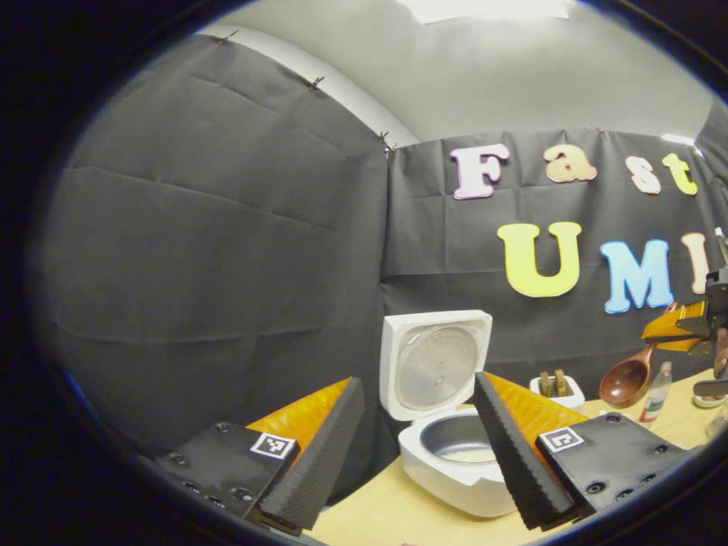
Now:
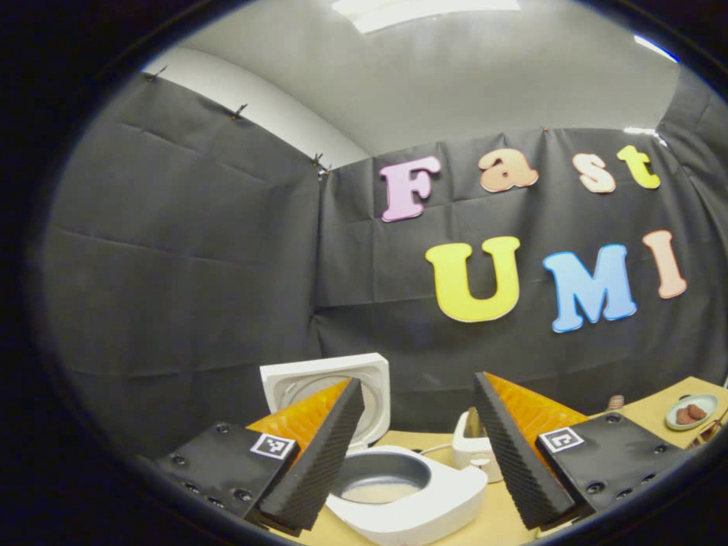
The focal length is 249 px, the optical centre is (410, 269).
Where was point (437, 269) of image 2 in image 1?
[507, 246]
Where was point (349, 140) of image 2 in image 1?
[404, 125]
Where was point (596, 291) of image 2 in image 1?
[642, 279]
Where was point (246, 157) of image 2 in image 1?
[325, 125]
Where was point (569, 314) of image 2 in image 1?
[619, 297]
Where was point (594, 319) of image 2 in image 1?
[639, 305]
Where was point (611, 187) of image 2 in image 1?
[657, 189]
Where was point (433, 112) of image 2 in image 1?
[484, 101]
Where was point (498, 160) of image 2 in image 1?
[561, 154]
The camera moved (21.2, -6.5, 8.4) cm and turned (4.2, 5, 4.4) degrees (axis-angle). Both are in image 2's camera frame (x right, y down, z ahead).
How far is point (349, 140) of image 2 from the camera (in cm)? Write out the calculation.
In image 1: (404, 125)
Lens distortion: too large to triangulate
Depth ~ 256.4 cm
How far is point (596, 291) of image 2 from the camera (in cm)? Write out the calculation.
In image 1: (642, 279)
Lens distortion: too large to triangulate
Depth ~ 73.2 cm
